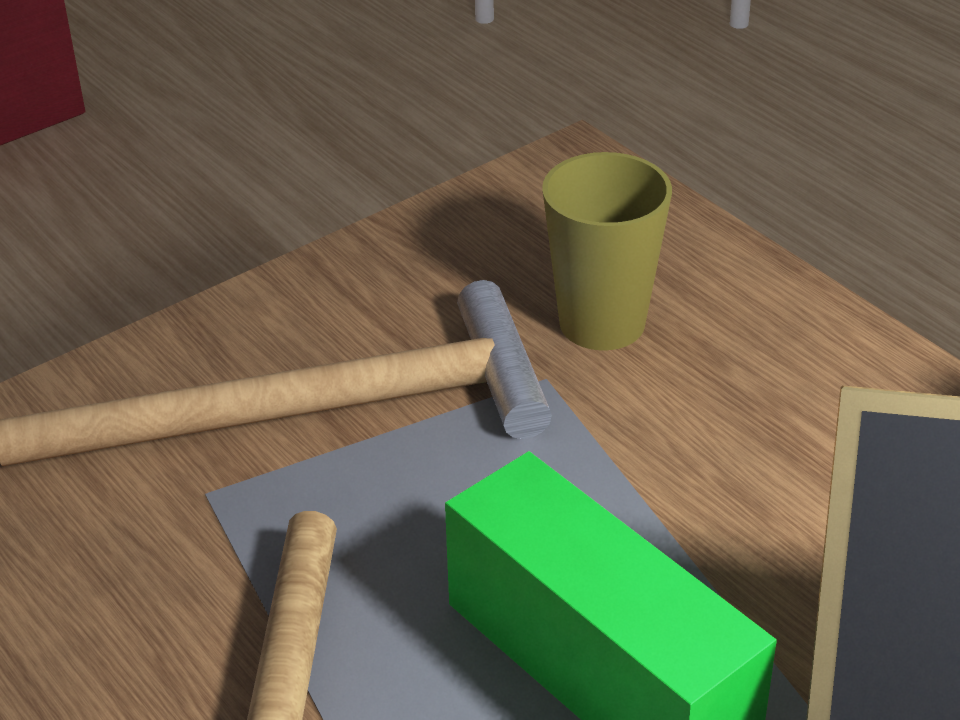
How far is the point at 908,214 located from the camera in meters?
2.197

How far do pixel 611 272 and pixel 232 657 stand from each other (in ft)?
0.977

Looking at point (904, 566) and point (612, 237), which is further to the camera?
point (612, 237)

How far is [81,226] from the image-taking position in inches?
86.95

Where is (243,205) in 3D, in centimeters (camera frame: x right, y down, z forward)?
(-30.6, -20.0, 223.8)

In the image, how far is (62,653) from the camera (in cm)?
83.3

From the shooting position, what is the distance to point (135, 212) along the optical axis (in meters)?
2.230

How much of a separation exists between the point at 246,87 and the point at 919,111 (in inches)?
37.11

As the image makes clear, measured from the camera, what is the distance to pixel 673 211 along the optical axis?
1104 mm

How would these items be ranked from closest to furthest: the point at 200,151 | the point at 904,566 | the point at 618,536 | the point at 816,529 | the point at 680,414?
1. the point at 904,566
2. the point at 618,536
3. the point at 816,529
4. the point at 680,414
5. the point at 200,151

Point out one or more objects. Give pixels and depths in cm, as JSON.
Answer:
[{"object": "cup", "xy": [602, 253], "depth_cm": 94.4}]

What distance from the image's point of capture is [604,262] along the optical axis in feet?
3.113

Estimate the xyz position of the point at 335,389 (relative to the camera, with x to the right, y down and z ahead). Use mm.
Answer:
(-79, 16, 946)

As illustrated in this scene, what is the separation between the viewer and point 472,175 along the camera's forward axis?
3.736ft

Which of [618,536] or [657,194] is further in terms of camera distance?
[657,194]

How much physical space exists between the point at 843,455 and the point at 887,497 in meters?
0.025

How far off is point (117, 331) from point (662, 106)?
4.914 feet

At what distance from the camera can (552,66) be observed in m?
2.491
